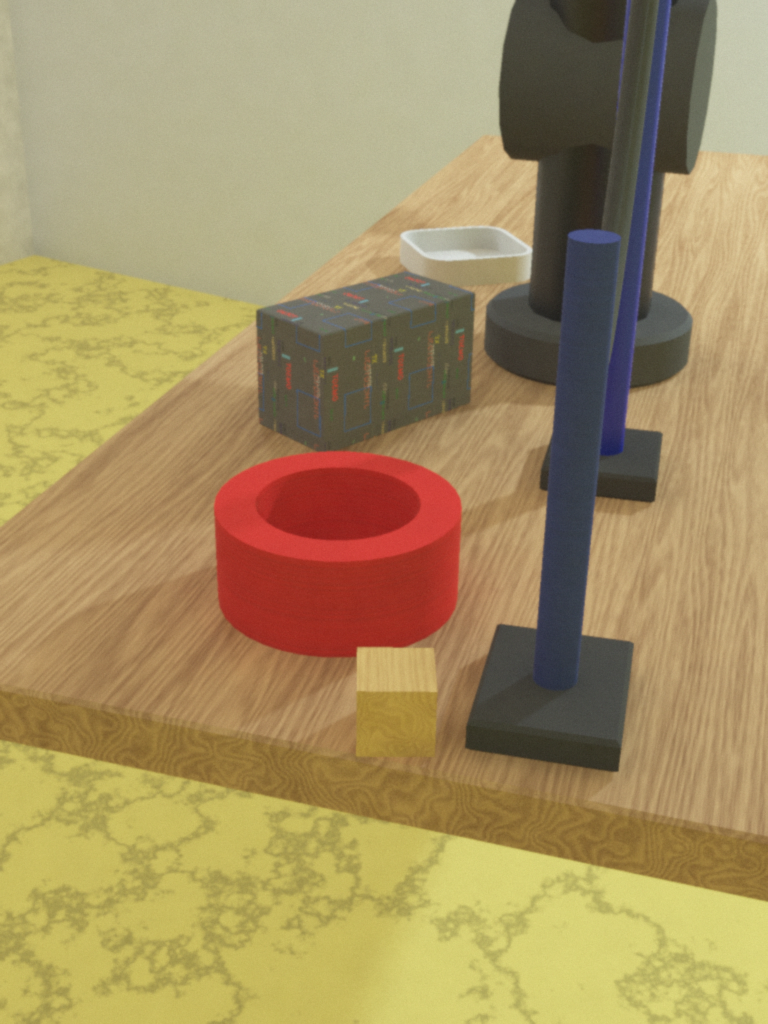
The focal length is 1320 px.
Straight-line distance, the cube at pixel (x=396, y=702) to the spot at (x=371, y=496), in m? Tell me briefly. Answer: Estimated: 0.162 metres.
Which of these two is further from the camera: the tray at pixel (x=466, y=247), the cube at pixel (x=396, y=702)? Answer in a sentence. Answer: The tray lies farther out.
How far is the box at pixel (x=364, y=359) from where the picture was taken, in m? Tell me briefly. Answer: Looks like 0.764 metres.
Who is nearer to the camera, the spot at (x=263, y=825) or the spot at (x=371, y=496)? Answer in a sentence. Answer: The spot at (x=371, y=496) is in front.
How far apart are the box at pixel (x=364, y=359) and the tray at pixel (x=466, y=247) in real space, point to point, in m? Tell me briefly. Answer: Roughly 0.427 metres in a straight line.
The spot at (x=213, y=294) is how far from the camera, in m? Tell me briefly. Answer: Roughly 4.020 metres.
